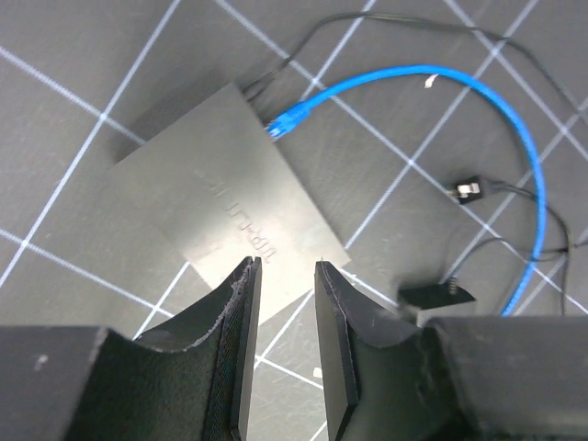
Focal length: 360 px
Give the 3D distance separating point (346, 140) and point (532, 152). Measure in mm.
168 mm
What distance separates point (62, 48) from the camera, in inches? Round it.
9 in
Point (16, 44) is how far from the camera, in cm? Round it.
22 cm
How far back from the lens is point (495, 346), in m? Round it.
0.03 m
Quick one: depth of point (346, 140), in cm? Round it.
28 cm
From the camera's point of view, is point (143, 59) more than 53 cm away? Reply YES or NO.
NO
